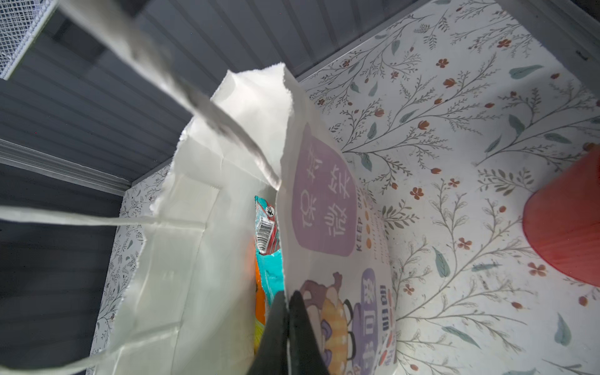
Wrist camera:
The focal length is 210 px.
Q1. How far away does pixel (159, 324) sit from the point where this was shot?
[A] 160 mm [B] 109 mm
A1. [A] 160 mm

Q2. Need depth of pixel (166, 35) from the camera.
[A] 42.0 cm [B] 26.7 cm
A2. [A] 42.0 cm

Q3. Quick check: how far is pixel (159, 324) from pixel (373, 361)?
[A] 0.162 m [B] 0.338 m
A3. [A] 0.162 m

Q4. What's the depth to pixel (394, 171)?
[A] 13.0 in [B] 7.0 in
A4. [A] 13.0 in

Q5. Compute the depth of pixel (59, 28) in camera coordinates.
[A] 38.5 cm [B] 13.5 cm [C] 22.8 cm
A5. [A] 38.5 cm

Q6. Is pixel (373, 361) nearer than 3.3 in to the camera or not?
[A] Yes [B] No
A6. [B] No

